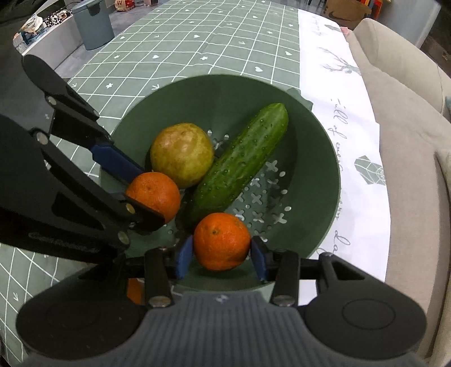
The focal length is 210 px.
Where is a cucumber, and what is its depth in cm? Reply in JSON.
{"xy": [246, 154], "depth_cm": 18.6}
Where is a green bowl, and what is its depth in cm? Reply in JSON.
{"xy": [289, 204], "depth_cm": 21.3}
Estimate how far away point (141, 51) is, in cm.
34.3
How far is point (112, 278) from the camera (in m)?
0.068
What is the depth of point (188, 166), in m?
0.184
